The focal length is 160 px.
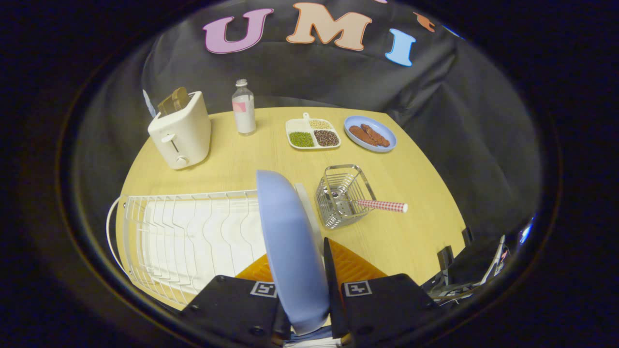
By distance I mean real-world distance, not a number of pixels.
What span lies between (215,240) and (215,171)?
20.3cm

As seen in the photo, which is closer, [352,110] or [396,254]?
[396,254]

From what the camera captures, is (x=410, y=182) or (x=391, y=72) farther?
(x=391, y=72)

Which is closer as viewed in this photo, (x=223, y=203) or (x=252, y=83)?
(x=223, y=203)

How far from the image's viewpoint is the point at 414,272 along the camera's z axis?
10.58 inches

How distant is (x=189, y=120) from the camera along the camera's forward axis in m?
0.239

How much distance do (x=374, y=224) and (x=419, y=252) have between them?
0.172 meters

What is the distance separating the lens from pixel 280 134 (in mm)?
472

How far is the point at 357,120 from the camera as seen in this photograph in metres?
0.585

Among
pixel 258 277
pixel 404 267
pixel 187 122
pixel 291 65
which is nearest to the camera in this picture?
pixel 258 277

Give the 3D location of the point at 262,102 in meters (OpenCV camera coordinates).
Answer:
(-0.256, -0.456, 0.684)

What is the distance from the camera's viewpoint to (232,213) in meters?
0.286

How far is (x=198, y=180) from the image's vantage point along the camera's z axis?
0.328m

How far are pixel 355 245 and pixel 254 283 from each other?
11.36 inches

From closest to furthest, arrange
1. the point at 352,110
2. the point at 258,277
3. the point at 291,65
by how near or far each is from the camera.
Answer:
the point at 258,277
the point at 291,65
the point at 352,110

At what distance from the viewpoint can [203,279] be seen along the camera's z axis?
0.187m

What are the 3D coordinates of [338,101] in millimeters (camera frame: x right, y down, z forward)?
(141, -489, 753)

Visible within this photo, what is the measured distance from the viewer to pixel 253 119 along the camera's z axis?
408 millimetres

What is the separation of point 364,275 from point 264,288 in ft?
0.194

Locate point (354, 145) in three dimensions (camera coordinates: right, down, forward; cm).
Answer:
(13.6, -13.1, 49.7)

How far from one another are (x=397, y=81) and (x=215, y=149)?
94.8 centimetres

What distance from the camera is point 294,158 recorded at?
42.2 centimetres

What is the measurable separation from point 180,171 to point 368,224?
522mm
